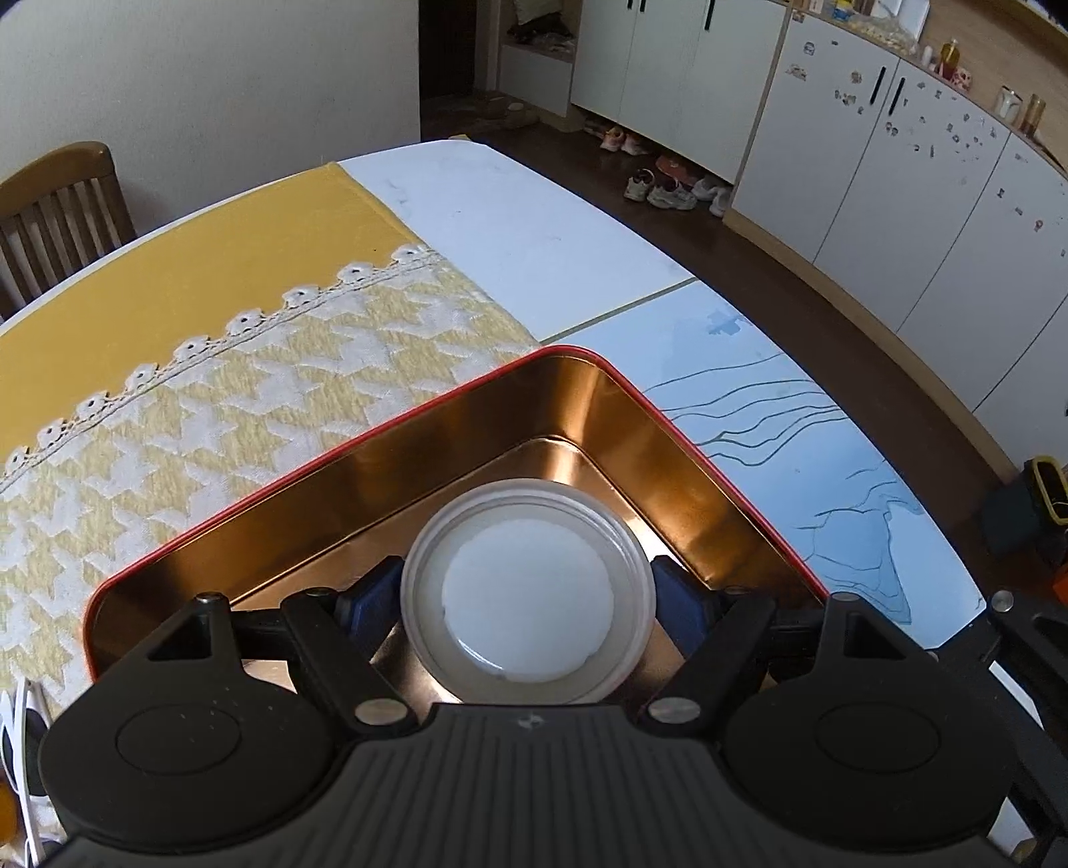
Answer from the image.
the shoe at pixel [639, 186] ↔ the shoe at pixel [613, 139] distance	494 millimetres.
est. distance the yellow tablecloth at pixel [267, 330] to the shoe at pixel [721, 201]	1977 millimetres.
